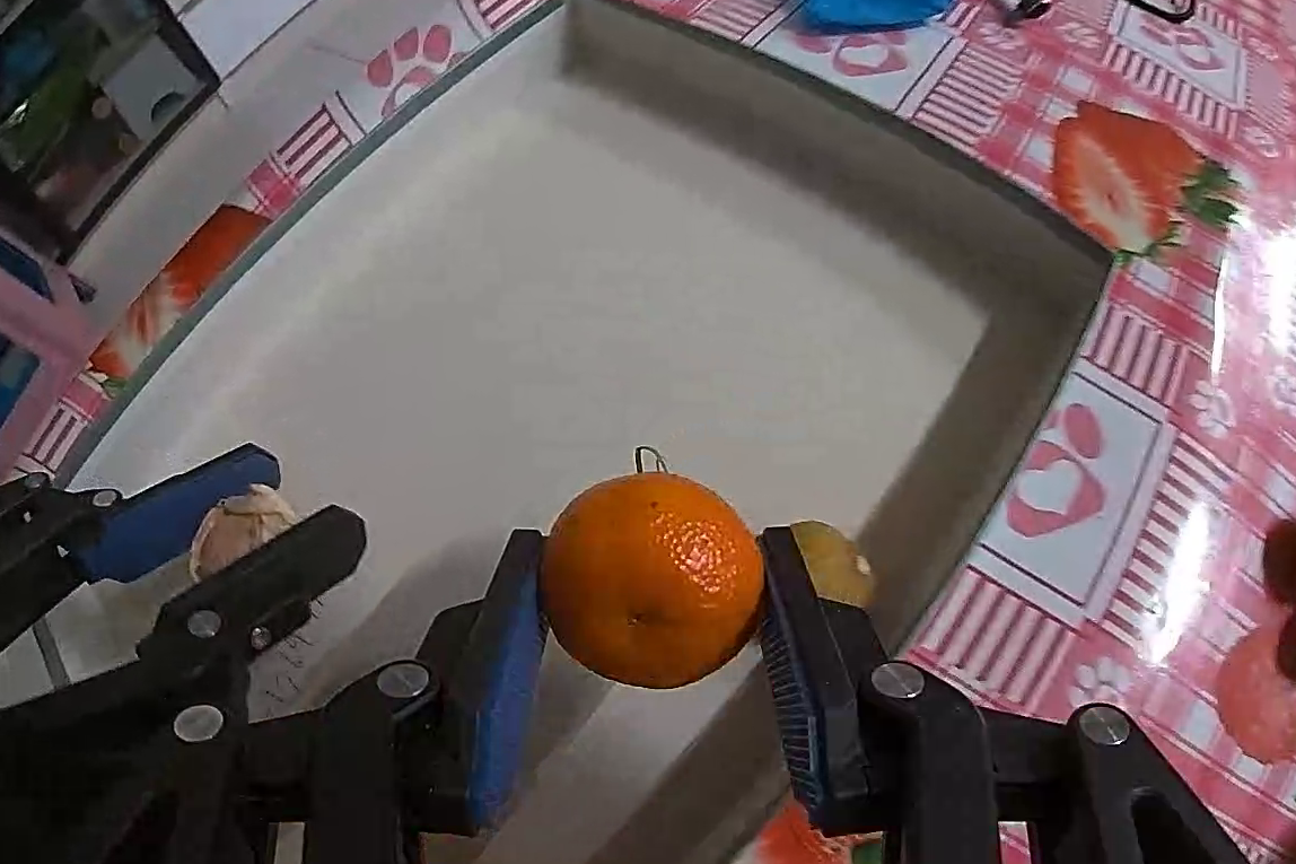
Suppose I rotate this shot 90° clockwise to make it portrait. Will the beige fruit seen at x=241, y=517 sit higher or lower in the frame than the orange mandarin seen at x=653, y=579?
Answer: higher
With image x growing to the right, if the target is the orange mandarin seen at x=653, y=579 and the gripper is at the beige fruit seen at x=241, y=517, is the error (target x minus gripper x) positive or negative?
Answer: positive
